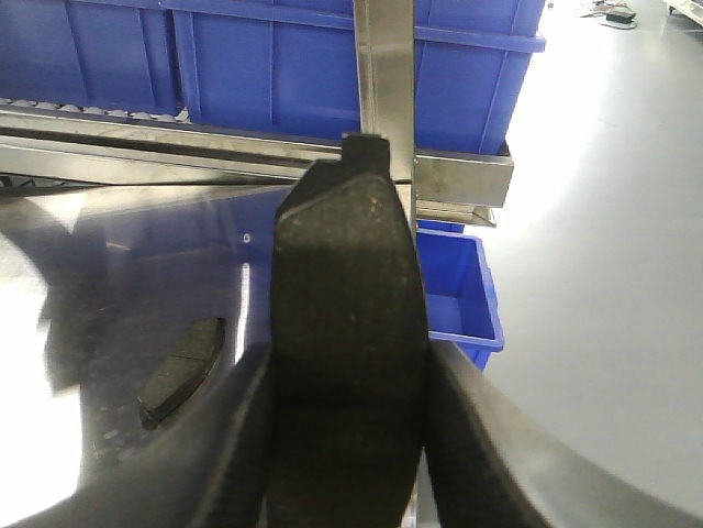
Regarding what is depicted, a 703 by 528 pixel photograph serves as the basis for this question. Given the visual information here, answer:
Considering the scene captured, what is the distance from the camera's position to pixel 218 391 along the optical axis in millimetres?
99

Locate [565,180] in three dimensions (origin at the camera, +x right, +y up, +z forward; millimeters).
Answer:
(950, 294, 2408)

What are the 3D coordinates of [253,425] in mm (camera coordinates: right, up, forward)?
(-17, -31, 94)

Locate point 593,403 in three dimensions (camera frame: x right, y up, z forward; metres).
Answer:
(0.656, -0.420, 1.473)

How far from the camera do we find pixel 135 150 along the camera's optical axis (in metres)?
0.70

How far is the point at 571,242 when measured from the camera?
2047mm

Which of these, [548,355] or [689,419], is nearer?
[689,419]

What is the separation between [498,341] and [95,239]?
32.24 inches

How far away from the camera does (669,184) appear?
7.612ft

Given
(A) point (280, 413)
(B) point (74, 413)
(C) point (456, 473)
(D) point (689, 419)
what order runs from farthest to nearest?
1. (D) point (689, 419)
2. (B) point (74, 413)
3. (A) point (280, 413)
4. (C) point (456, 473)

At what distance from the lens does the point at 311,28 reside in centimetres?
66.1

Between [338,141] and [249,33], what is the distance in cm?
17.1

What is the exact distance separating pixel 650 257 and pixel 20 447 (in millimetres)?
2032

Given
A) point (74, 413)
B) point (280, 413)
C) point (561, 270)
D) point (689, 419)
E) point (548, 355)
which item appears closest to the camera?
point (280, 413)

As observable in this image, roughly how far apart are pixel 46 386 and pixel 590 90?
132.08 inches

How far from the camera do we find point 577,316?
5.709 feet

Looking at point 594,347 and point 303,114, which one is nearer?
point 303,114

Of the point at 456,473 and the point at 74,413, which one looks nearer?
the point at 456,473

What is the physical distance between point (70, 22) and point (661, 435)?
5.056ft

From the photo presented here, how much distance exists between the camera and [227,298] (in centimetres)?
50.6

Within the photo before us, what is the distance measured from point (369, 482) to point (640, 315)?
185.8 cm

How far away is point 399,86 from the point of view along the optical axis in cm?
60.7

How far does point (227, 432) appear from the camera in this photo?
8.4 centimetres
